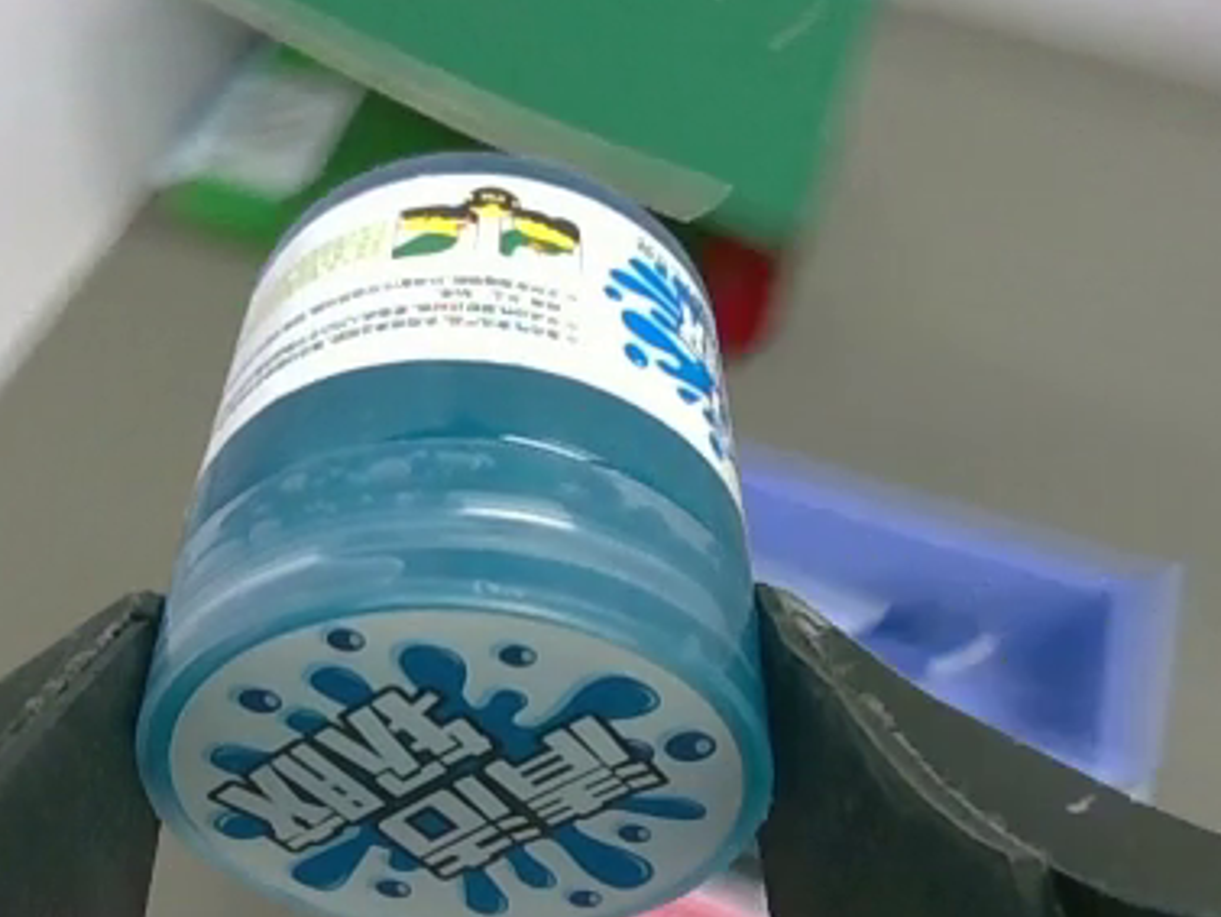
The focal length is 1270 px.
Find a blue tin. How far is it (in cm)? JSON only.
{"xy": [455, 691], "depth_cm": 11.2}
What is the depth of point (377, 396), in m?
0.121
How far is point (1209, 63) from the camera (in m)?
0.605
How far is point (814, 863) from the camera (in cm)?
11.3
